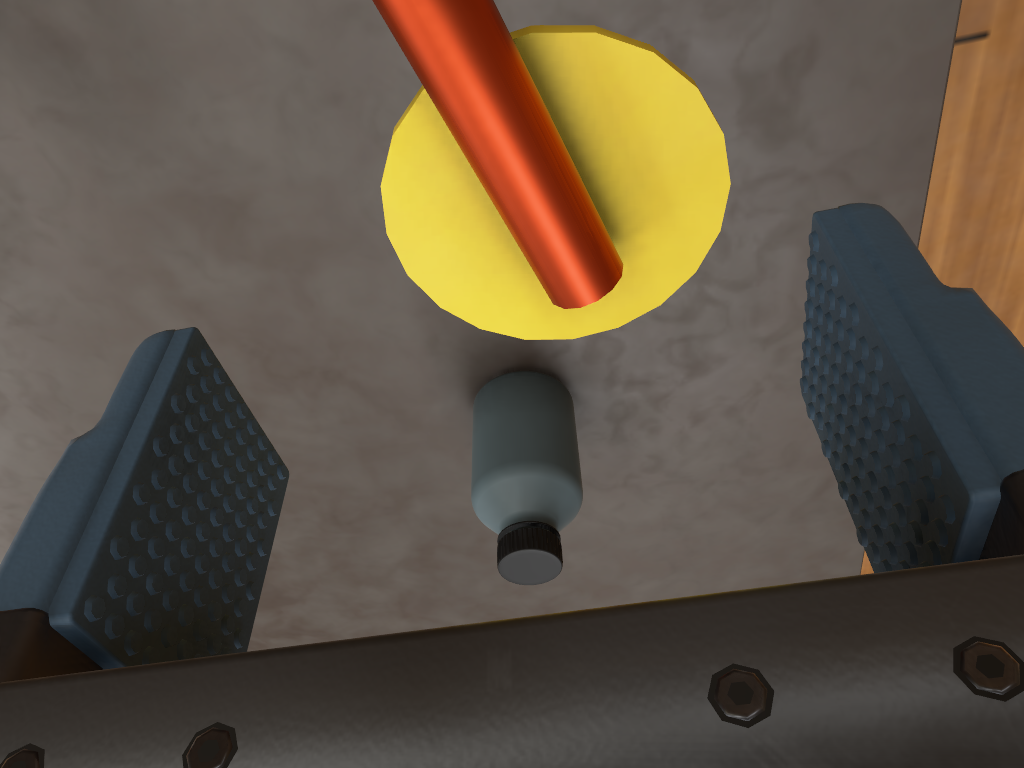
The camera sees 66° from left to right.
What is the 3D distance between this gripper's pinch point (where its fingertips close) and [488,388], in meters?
0.421

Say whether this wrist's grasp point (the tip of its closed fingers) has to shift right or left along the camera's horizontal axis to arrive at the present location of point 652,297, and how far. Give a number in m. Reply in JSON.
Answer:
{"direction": "right", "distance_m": 0.044}

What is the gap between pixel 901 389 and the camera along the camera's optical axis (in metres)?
0.089

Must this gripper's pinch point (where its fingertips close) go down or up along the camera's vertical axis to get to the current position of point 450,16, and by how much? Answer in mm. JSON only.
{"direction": "up", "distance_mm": 75}

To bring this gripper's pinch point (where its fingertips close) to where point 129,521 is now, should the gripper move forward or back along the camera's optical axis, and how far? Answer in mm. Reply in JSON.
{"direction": "back", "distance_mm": 31}

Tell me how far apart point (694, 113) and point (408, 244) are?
8.9 cm

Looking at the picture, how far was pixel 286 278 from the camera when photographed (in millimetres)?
497

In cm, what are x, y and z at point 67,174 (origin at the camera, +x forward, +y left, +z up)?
(44.4, 25.2, 11.9)

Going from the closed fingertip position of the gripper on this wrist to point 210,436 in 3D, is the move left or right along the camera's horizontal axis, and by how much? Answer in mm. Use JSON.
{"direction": "left", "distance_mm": 47}

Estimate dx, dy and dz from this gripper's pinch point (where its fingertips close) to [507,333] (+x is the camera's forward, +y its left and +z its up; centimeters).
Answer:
(12.6, 0.2, 1.3)

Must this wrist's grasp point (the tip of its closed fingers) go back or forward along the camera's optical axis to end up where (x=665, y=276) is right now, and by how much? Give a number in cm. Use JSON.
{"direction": "forward", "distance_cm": 11.2}

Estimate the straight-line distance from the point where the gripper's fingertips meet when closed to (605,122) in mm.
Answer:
104

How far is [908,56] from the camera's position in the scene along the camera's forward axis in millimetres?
407

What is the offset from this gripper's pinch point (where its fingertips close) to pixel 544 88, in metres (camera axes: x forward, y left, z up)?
(0.070, -0.008, 0.072)

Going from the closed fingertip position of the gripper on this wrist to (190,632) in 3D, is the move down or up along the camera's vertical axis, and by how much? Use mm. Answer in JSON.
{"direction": "down", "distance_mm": 39}

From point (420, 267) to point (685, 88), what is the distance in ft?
0.299

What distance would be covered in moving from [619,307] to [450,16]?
110 millimetres

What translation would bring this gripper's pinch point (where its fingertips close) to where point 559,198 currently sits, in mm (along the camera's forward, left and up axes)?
(69, -12, 44)

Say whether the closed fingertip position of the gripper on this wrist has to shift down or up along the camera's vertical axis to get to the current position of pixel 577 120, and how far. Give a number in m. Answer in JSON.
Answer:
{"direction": "up", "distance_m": 0.066}

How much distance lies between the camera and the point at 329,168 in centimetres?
44.4
